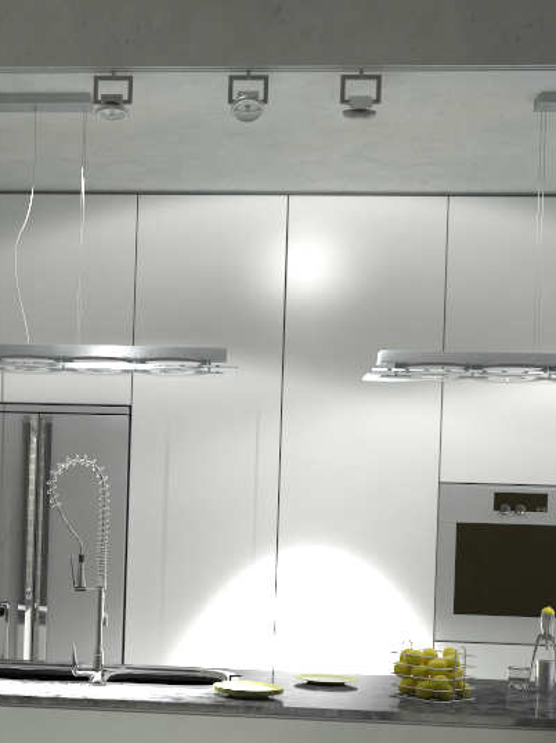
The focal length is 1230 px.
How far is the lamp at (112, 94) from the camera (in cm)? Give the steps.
Edge pixels: (114, 74), (114, 121)
Actual size ≈ 15.6 cm
Apparent size = 121 − 74 = 47 px
Distance = focal length × actual size / apparent size = 1230 × 15.6 / 47 = 408.3 cm
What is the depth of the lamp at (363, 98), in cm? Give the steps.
Edge pixels: (360, 72), (360, 119)
Actual size ≈ 15.3 cm
Apparent size = 119 − 72 = 47 px
Distance = focal length × actual size / apparent size = 1230 × 15.3 / 47 = 400.4 cm
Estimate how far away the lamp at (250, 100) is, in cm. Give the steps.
Edge pixels: (247, 72), (247, 122)
Actual size ≈ 16.3 cm
Apparent size = 122 − 72 = 50 px
Distance = focal length × actual size / apparent size = 1230 × 16.3 / 50 = 401.0 cm
